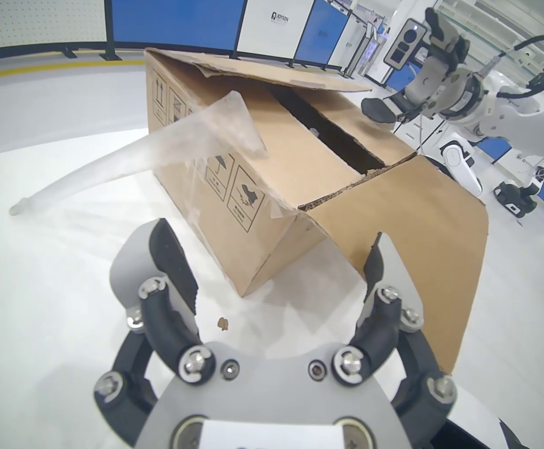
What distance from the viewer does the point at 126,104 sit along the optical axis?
1324 millimetres

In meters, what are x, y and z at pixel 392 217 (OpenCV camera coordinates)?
(0.099, -0.005, 0.170)

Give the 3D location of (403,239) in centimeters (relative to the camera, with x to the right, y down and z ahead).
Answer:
(10.4, 1.2, 16.2)

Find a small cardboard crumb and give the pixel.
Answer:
(221, 325)

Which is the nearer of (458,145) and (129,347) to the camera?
(129,347)

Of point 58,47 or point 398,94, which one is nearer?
point 398,94

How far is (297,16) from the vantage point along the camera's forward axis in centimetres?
287.0

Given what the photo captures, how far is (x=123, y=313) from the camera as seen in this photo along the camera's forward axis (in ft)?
0.66

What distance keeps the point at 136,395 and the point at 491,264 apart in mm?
2731

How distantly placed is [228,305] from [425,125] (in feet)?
10.42

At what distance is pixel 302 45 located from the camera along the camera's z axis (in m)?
3.39

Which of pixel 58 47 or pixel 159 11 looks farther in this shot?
pixel 159 11

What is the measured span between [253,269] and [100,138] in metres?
0.33

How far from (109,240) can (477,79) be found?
0.53 metres

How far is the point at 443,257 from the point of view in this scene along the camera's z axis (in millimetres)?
168

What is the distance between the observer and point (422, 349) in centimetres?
6.9

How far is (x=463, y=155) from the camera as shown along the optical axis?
5.425ft

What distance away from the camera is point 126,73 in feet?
5.13
